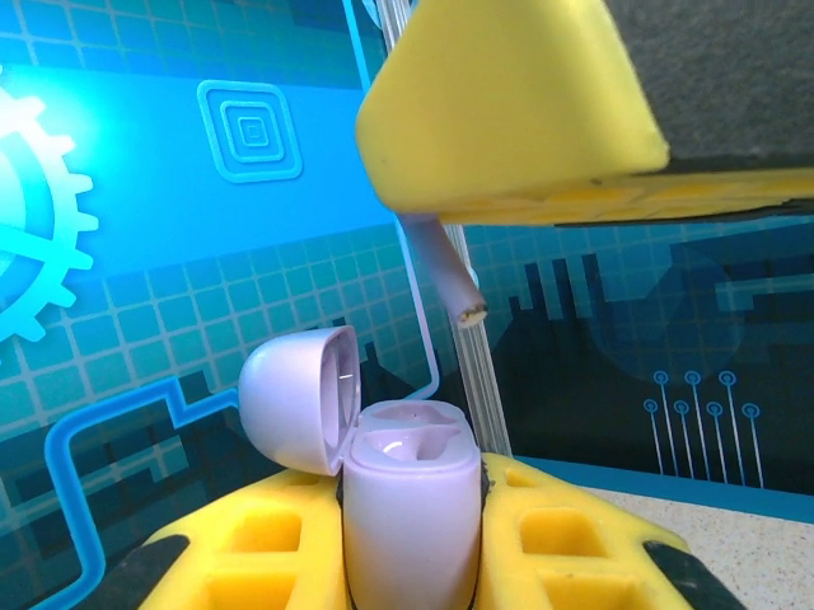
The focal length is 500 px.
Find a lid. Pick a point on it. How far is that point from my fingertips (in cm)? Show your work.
Where the fingertips would meet: pixel (413, 486), depth ≈ 9.3 cm
Lid: pixel (300, 384), depth ≈ 7.1 cm
Forward = object depth - fingertip depth = 7.1 - 9.3 = -2.2 cm
Right of the fingertips ≈ -1.7 cm
Down from the fingertips ≈ -2.3 cm
Distance = √(forward² + right² + down²) = √((-2.2)² + (-1.7)² + (-2.3)²) = 3.6 cm
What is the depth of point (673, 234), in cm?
57.3
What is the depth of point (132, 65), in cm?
48.4
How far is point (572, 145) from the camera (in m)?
0.051
